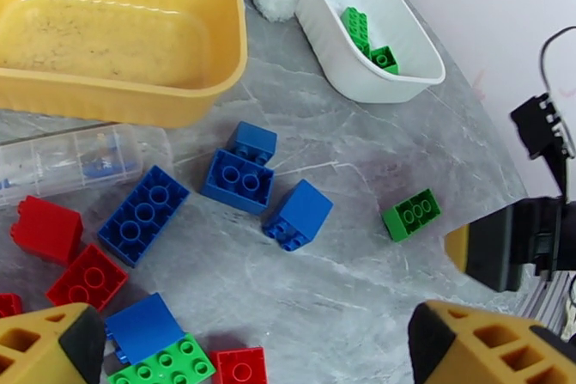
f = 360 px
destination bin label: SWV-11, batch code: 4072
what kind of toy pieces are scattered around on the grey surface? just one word bricks
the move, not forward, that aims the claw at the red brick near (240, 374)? Left by 0.5 inches, down by 5.3 inches.
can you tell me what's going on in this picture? red, blue and green toy bricks are spread over a grey marbled surface near a yellow tub and a white container, with gripper parts showing at the edges.
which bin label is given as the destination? the destination bin label is SWV-11.
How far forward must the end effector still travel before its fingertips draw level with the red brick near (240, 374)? 2.1 inches.
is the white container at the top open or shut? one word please open
